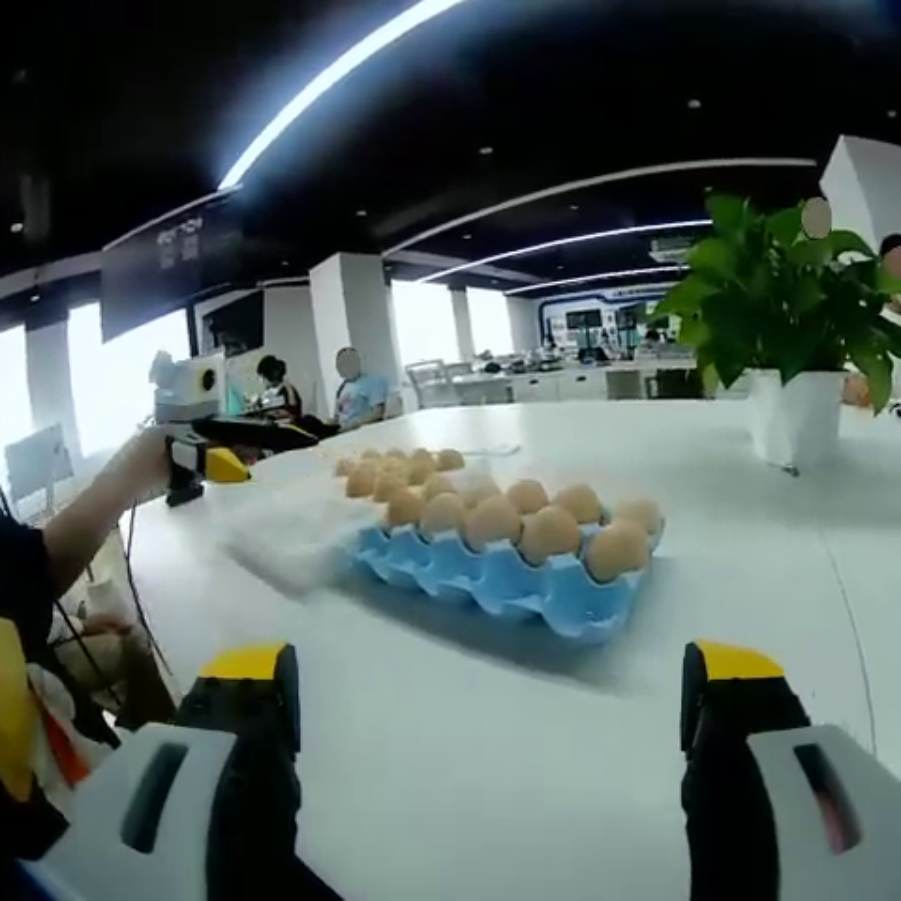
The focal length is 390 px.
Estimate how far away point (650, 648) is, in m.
0.194
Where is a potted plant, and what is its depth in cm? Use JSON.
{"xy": [781, 295], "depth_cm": 32.5}
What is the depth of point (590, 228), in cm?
429.9
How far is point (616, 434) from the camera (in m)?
0.704
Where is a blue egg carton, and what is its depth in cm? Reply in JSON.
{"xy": [586, 610], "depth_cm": 21.7}
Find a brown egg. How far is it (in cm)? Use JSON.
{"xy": [552, 534], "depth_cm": 25.2}
